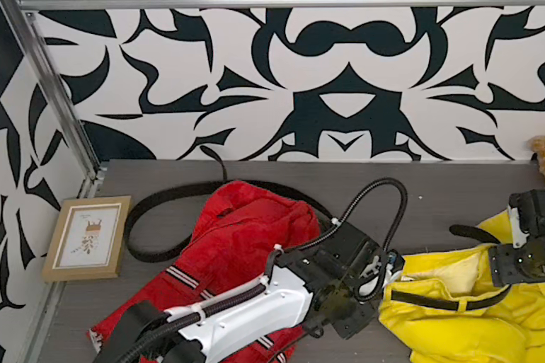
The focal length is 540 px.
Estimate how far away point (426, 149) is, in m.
1.25
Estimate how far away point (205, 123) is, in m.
1.18
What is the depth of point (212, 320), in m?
0.53
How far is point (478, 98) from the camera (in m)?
1.15
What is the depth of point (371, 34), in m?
1.02
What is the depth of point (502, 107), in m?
1.16
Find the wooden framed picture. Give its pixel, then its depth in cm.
(89, 238), 108.0 cm
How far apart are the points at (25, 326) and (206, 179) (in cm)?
45.4
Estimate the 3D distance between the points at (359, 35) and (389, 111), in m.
0.20
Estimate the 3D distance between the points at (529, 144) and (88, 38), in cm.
94.6
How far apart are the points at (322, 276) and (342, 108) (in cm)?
58.9
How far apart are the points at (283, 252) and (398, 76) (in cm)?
56.3
